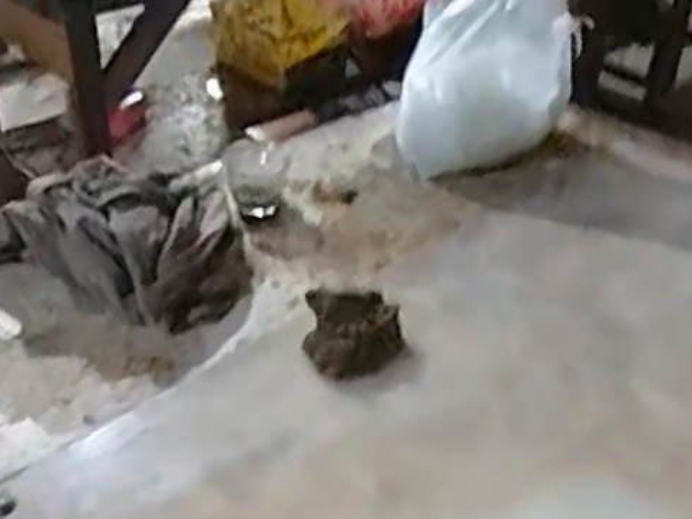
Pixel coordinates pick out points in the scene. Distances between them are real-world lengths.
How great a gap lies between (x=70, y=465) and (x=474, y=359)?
1.249ft

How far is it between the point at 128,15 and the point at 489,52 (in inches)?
37.21

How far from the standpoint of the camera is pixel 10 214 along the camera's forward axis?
0.944 meters

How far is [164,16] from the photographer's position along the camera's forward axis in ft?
6.172

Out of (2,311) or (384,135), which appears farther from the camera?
(384,135)

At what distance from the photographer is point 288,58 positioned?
2727mm

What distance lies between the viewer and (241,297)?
3.134 feet

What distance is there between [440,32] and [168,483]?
0.679 m

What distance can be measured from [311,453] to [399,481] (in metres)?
0.078

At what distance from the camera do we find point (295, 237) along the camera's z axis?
1.068 metres

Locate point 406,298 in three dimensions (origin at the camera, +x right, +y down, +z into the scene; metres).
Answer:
(0.061, 0.040, 0.944)

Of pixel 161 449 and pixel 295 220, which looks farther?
pixel 295 220

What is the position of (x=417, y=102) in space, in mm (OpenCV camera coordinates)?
(91, -200, 1184)

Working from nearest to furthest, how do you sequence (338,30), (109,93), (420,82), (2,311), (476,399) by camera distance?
(476,399), (2,311), (420,82), (109,93), (338,30)

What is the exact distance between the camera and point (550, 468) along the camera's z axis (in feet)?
2.507

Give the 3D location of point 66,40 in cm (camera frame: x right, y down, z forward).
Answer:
(-56.5, -44.2, 186.6)

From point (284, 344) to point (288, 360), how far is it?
26mm

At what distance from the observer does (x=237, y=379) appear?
861mm

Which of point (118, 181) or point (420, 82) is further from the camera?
point (420, 82)

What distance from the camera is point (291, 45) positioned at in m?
2.667

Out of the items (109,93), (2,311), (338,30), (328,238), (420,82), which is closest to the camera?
(2,311)

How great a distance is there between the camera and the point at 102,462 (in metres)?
0.763

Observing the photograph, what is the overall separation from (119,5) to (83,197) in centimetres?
102.1
